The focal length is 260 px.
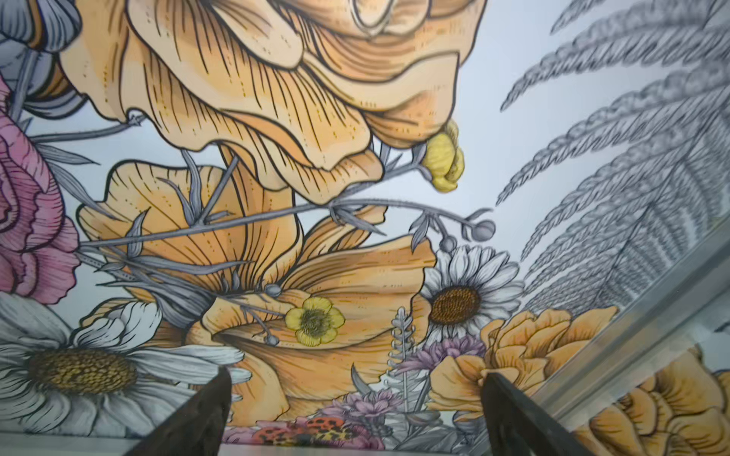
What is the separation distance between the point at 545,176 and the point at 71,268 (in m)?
0.377

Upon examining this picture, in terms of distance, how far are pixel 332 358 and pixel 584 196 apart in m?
0.277

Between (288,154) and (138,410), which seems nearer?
(288,154)

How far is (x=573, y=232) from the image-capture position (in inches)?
8.95

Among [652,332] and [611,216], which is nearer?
[611,216]

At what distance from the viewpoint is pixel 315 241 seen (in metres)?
0.208

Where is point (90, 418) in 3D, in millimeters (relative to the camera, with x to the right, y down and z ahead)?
(-325, 210, 283)

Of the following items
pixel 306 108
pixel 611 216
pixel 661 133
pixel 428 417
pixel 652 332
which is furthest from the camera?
pixel 428 417

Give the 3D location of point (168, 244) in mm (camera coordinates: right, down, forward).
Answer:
(-155, 13, 197)

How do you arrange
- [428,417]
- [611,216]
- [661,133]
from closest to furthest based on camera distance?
[661,133] → [611,216] → [428,417]

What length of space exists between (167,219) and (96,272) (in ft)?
0.274

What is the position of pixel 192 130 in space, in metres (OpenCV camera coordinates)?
(-0.109, -0.057, 0.162)

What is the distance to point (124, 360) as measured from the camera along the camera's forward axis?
9.84 inches

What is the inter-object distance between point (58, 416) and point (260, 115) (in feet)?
1.341

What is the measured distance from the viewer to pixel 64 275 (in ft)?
0.653

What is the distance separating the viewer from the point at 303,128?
6.59 inches

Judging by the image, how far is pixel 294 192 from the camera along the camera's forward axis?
18.7 centimetres

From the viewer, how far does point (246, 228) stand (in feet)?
0.646

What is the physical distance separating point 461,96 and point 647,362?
33.8 cm

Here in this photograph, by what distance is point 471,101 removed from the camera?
16.9 cm

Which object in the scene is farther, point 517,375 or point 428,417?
point 428,417

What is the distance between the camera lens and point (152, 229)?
0.190 m

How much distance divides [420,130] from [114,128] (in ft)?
0.632
